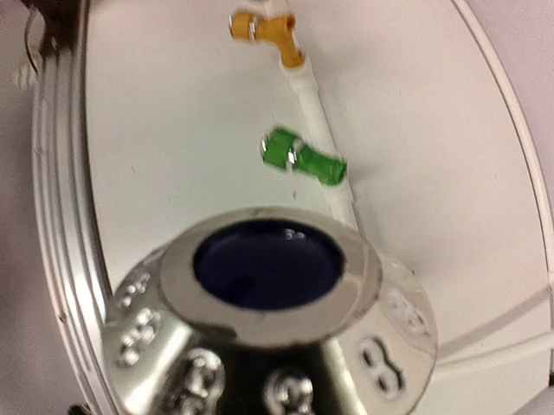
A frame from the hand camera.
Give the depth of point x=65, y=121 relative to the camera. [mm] Approximately 356mm.
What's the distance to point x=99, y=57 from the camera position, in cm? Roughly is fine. It's 38cm away.
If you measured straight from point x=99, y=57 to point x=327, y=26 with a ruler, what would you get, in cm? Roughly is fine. Roughly 37cm.
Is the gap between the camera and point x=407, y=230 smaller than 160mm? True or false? false
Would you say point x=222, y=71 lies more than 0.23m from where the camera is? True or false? true
